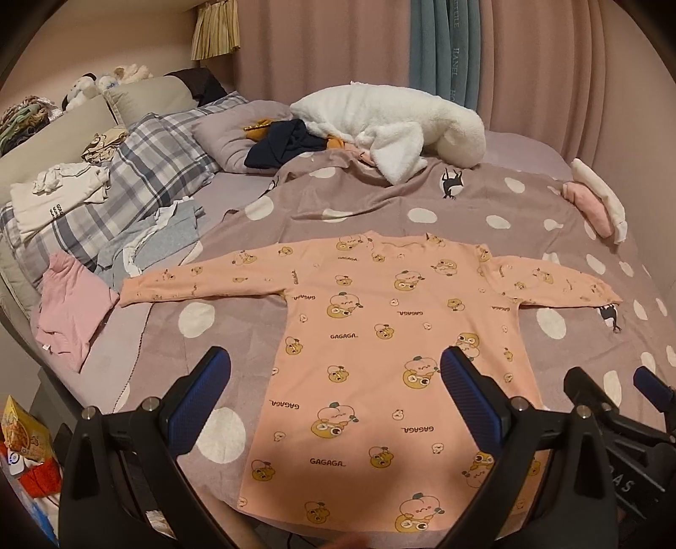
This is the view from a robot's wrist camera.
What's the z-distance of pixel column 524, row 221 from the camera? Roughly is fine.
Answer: Its depth is about 0.50 meters.
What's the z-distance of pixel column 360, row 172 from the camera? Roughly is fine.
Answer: Its depth is about 0.61 meters.
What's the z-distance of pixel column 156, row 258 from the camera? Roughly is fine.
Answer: Its depth is about 0.44 meters.
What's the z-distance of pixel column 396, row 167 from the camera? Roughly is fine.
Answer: Its depth is about 0.57 meters.
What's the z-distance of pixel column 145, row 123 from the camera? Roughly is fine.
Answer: Its depth is about 0.53 meters.
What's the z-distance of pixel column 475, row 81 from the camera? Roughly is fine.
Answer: Its depth is about 0.85 meters.
